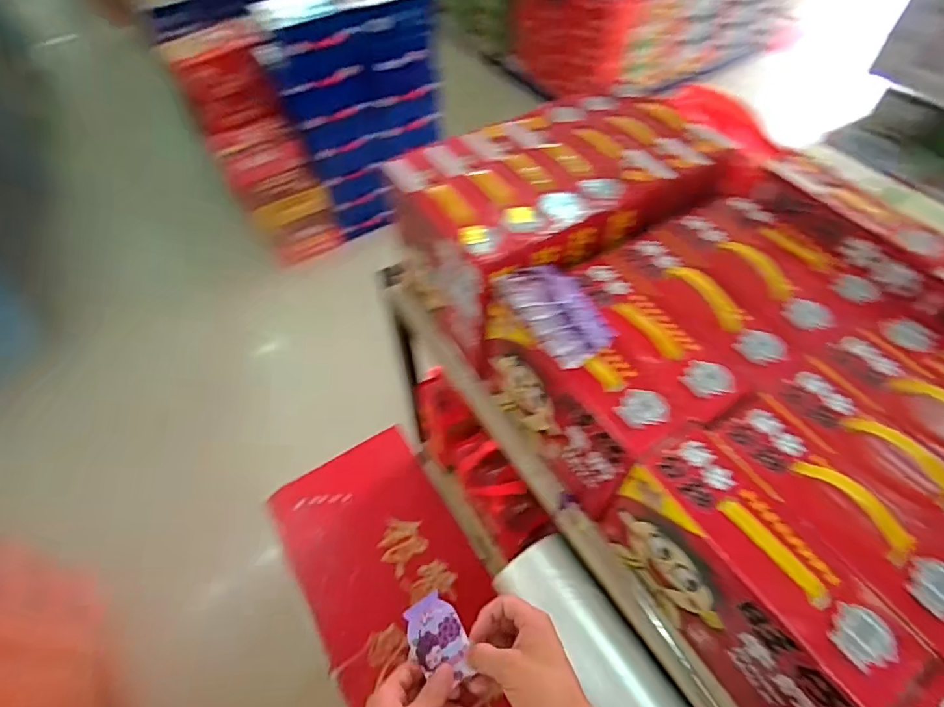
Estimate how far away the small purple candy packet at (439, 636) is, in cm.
48.8
